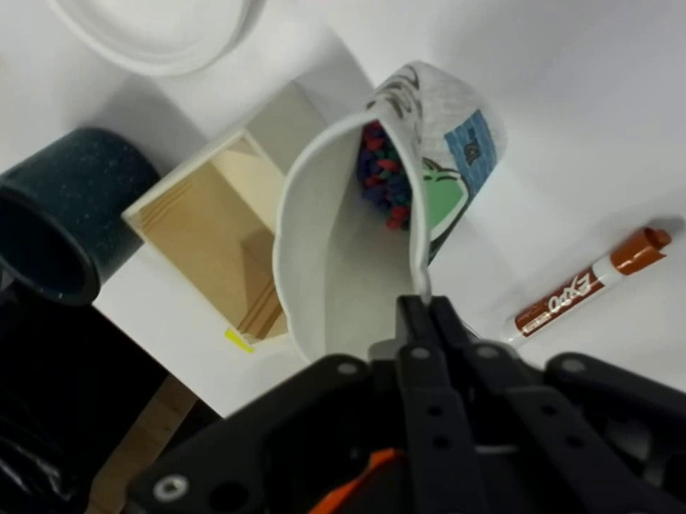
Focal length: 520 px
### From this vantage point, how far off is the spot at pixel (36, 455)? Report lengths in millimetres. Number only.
1359

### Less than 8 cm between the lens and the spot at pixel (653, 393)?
No

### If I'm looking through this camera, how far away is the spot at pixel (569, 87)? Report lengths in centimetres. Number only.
25.9

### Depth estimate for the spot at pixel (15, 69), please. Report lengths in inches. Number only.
15.1

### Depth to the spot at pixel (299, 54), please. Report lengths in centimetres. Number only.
29.8

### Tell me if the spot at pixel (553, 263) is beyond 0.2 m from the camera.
Yes

